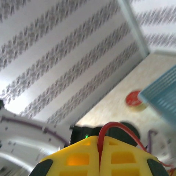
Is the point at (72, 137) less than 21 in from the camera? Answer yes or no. Yes.
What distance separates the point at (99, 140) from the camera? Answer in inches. 3.2 in.
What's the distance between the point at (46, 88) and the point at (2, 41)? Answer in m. 0.275 m.
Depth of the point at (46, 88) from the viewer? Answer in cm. 75.5 cm.
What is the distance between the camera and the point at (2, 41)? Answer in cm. 62.2 cm.
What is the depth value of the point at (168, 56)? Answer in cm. 74.7 cm.
